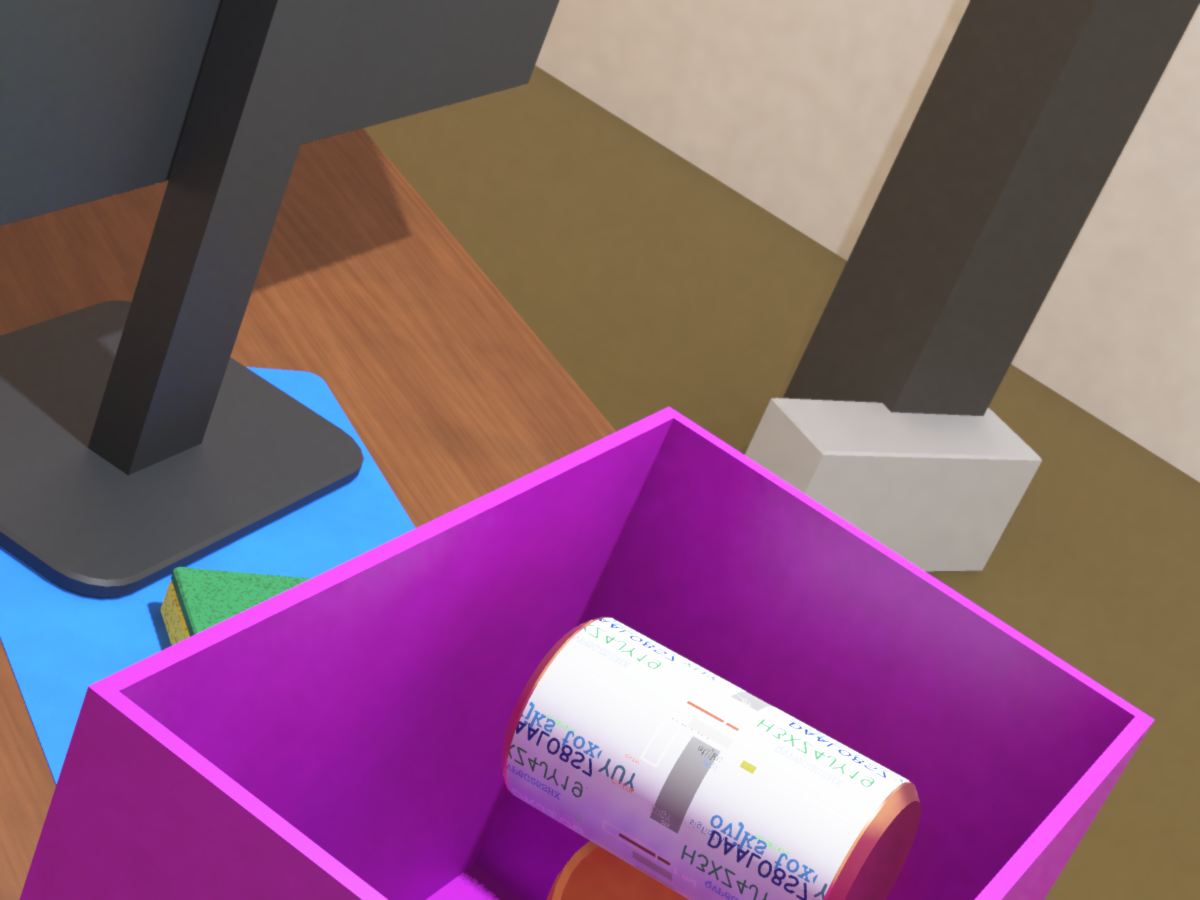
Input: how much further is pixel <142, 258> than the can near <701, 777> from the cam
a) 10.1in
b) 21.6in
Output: b
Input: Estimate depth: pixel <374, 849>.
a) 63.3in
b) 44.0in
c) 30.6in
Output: c
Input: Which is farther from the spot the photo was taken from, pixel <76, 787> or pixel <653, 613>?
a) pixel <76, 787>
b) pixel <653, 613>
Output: b
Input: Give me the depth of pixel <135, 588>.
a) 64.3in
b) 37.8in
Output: b
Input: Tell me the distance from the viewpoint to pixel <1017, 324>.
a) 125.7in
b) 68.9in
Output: a
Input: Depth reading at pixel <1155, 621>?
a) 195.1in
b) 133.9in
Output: b
